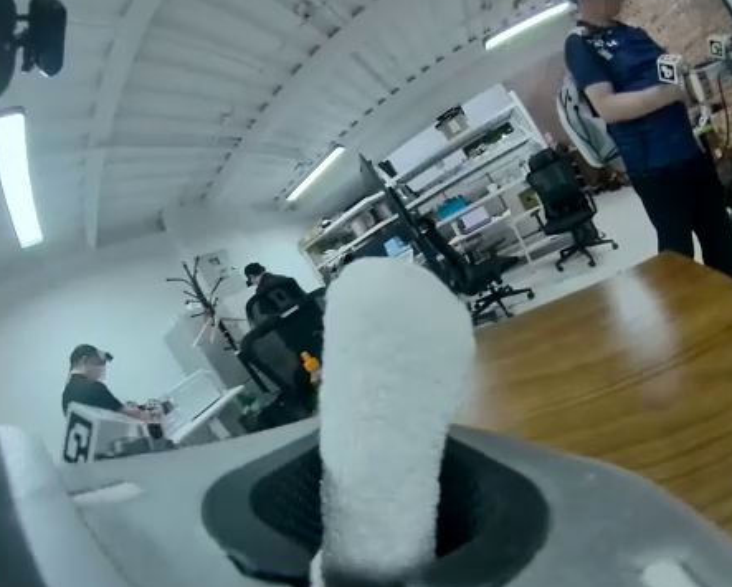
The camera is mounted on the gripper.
The estimated depth of the cloth at (390, 362) from the camera is 0.08 metres.
Of the spot at (192, 341) and the spot at (289, 167), the one sitting further away is the spot at (289, 167).
From the lens, the spot at (579, 296) is about 0.44 metres away.
The spot at (432, 156) sits 3.02 metres from the camera.
Measured from the camera, the spot at (217, 362) is 1.99 metres away.
